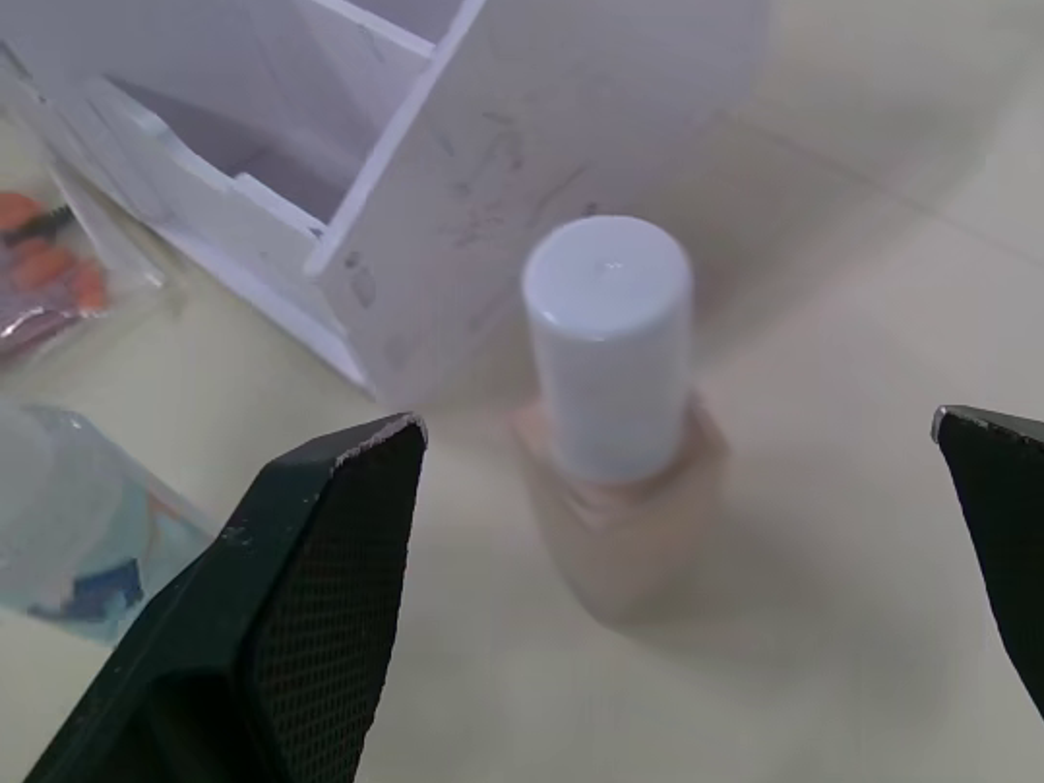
If I nudge the bottle @ (92, 535) closer to the white cap @ (607, 280), which way does it travel in the photo, left or right?
Right

A robot computes the horizontal offset from the bottle @ (92, 535) to the white cap @ (607, 280) in image pixels, with x increasing rightward. Is that offset negative or positive?
Positive

If you stood in front of the camera facing into its lens, which hand would be on the side of the organizer @ (353, 105): left or right?
Right

Between the organizer @ (353, 105) and the image centre, which has the smaller pixel x-coordinate, the object or the centre?
The object

